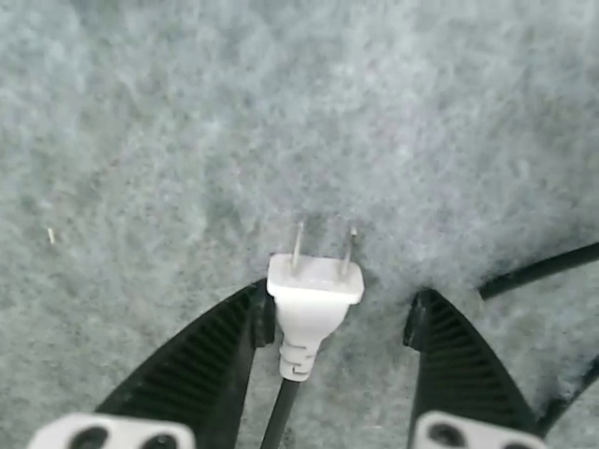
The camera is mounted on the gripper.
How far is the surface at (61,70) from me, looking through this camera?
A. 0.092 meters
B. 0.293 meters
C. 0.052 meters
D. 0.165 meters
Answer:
A. 0.092 meters
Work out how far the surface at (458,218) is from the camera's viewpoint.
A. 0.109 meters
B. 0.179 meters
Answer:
A. 0.109 meters
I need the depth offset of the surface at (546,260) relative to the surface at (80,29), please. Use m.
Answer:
0.024 meters
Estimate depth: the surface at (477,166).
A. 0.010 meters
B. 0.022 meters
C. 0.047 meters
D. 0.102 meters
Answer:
D. 0.102 meters
